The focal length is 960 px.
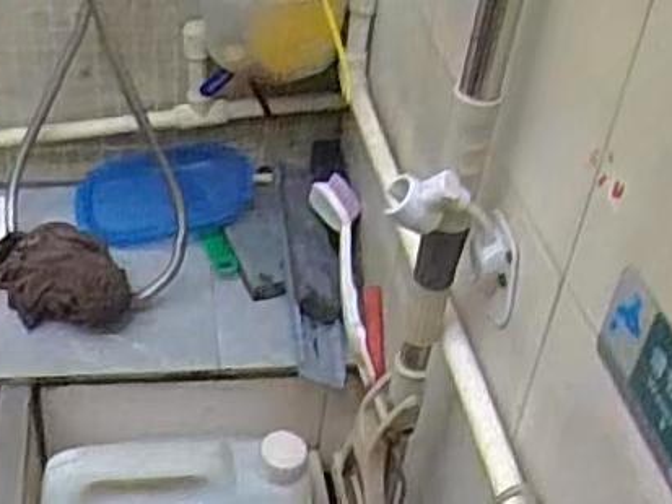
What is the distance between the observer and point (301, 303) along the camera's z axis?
3.147ft

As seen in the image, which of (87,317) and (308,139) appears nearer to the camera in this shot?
(87,317)

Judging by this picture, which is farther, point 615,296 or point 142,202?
point 142,202

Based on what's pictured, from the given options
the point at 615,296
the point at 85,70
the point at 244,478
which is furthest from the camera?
the point at 85,70

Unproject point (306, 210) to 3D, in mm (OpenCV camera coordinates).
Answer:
(-31, -44, 1016)

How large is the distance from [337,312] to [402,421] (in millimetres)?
283

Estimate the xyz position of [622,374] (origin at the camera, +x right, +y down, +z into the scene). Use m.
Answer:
(0.142, 0.061, 0.484)

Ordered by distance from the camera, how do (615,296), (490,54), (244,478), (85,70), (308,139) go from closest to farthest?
(615,296) < (490,54) < (244,478) < (85,70) < (308,139)

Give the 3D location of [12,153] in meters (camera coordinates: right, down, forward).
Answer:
(-0.355, -0.108, 1.040)

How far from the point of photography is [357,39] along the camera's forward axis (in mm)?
925

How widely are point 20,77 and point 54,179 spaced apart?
128 millimetres

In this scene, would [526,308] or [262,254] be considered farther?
[262,254]

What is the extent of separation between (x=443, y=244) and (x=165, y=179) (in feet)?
1.672

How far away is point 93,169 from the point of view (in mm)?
1074

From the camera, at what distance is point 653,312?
0.455 m

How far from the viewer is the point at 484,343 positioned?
65.8cm

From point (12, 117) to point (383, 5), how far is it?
42.2cm

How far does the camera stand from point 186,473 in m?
0.878

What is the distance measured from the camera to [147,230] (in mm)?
1058

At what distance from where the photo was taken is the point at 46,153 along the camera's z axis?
1.057 meters

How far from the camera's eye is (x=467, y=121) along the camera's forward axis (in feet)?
1.890

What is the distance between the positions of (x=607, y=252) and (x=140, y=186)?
0.682 m

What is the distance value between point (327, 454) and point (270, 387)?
0.120 meters
